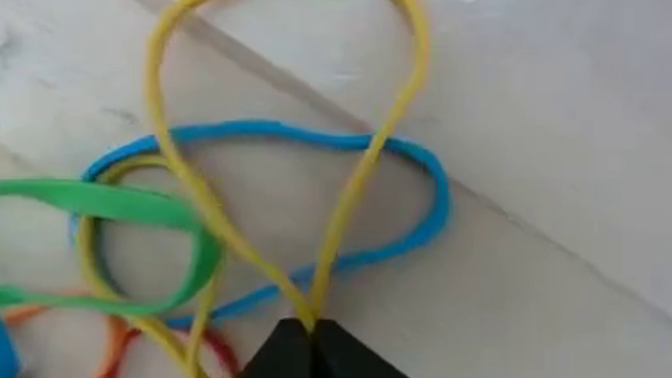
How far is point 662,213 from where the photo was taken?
106 millimetres

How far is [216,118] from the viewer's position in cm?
11.0

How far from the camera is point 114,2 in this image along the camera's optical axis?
0.356 feet

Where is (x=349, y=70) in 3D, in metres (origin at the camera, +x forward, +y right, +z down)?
(0.107, 0.002, -0.021)

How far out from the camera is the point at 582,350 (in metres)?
0.111

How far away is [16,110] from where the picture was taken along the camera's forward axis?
0.371 ft

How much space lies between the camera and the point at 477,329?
0.366 ft

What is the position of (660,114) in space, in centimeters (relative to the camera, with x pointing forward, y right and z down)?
(10.4, 5.3, -1.2)

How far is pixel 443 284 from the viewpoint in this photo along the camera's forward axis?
0.364 feet

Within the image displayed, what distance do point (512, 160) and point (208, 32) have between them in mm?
59

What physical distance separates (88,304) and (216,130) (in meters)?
0.047

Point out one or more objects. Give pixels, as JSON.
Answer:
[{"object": "yellow rubber band", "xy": [288, 29]}]

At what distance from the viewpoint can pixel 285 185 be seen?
11.1 centimetres

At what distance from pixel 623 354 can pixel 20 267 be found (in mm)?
122

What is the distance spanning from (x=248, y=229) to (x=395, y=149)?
0.105 feet
